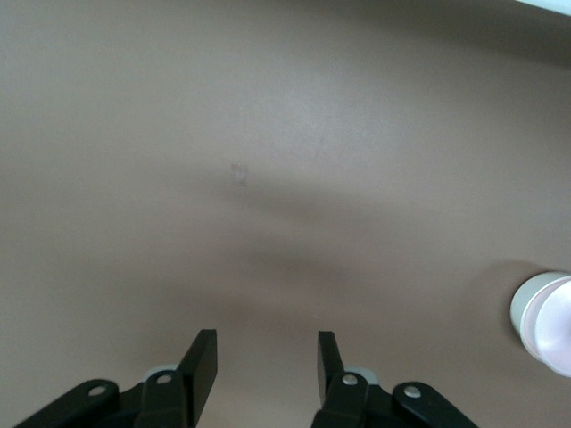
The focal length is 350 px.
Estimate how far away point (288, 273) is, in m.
0.469
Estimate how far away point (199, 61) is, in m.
0.418
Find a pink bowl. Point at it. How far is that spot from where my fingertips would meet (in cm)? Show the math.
Where the fingertips would meet: at (266, 348), depth ≈ 16.4 cm
Pink bowl: at (555, 327), depth ≈ 42.5 cm
Forward = object depth - fingertip depth = 42.5 - 16.4 = 26.1 cm
Right of the fingertips ≈ 34.2 cm
Down from the fingertips ≈ 7.4 cm
Straight-line distance = √(forward² + right² + down²) = √(26.1² + 34.2² + 7.4²) = 43.7 cm
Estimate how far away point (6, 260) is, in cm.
48.4
